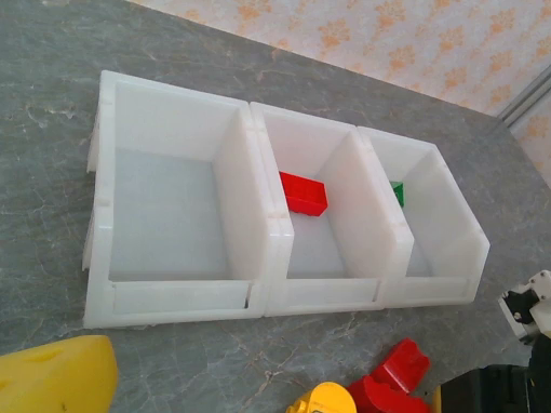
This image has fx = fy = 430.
If the camera panned right, would the red lego at (404, 364)'s distance from the centre of the view grow?

No

Should someone push the block at (374, 397) leftward, as the camera sees it, to bring it within the gripper's reach?

Yes

